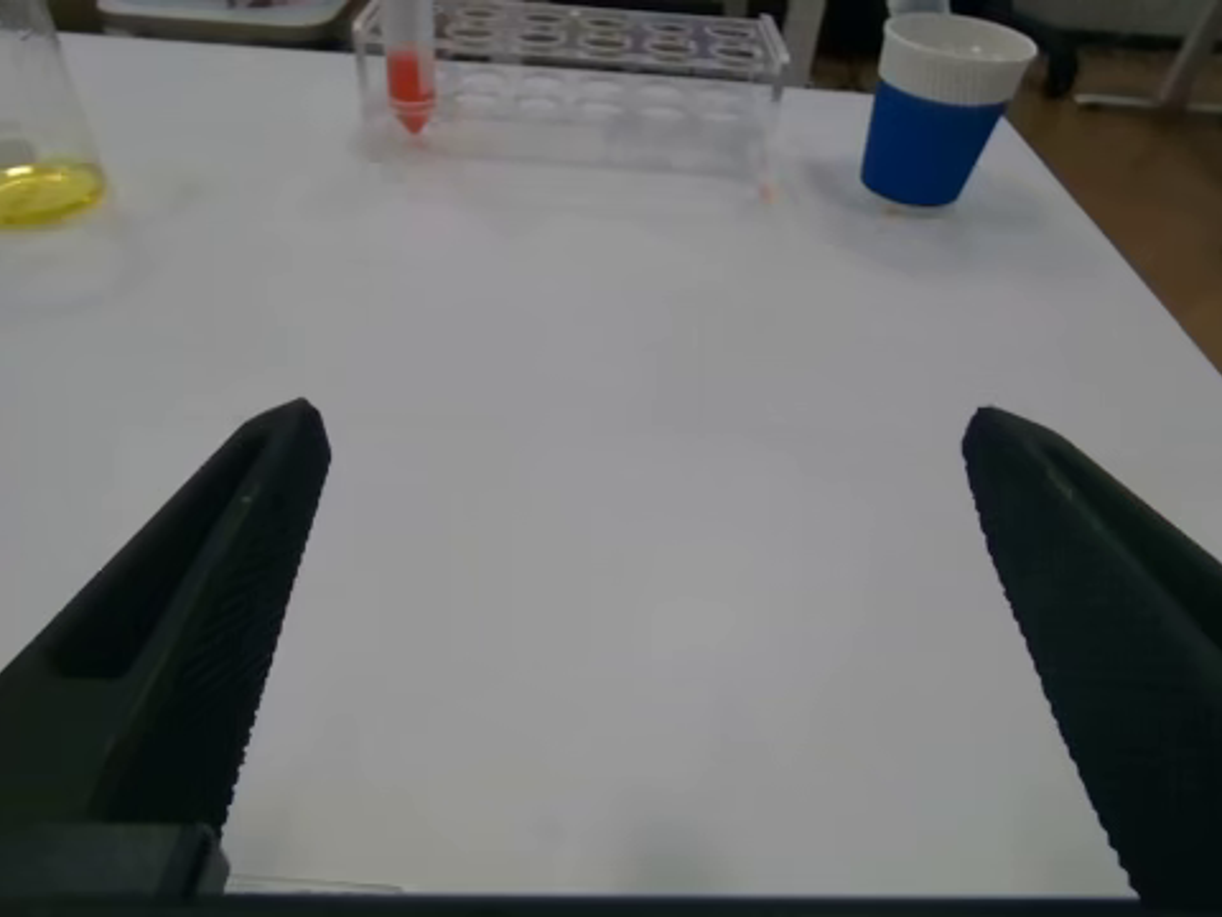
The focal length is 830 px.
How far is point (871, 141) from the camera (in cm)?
48.4
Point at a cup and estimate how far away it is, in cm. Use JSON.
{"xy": [955, 59], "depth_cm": 41.5}
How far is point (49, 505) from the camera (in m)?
0.292
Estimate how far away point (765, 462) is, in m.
0.330
